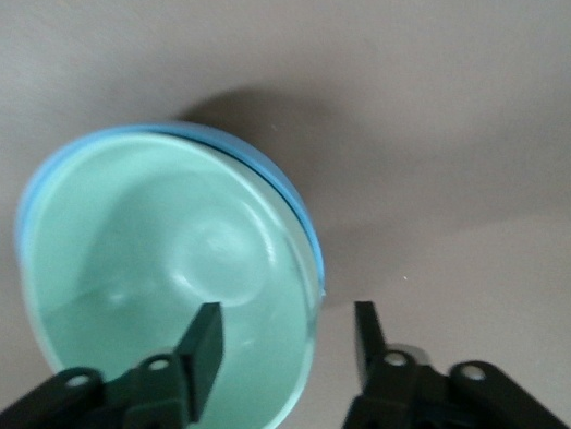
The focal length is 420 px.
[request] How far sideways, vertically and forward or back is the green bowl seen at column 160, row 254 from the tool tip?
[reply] 6.8cm to the left / 1.0cm up / 5.3cm forward
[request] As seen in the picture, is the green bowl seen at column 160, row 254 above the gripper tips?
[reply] yes
